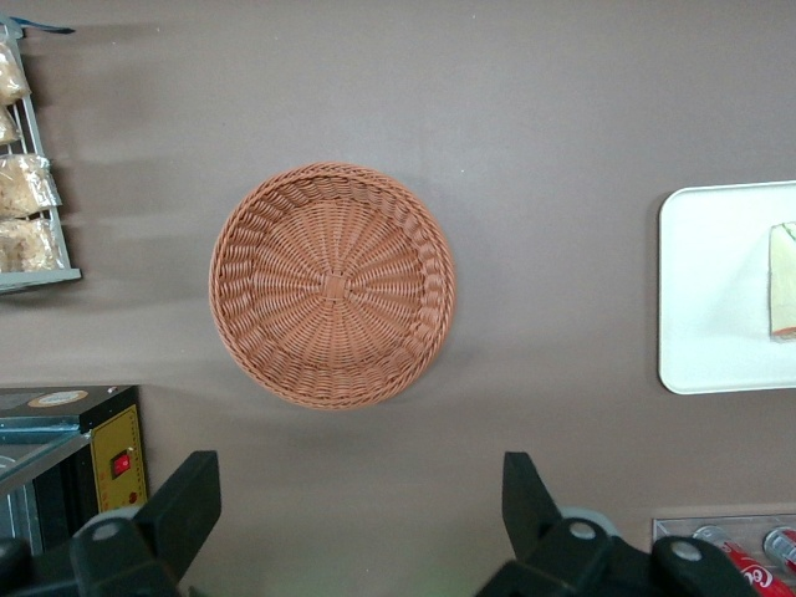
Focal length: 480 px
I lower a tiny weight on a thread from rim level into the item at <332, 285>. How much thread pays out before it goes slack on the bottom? 4.4 cm
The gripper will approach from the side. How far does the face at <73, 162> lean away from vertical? 90 degrees
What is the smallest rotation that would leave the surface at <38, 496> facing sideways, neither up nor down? 80 degrees
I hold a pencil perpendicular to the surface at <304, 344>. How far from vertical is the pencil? 5 degrees
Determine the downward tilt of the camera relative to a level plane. 83 degrees
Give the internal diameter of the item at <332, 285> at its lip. 27.6 cm
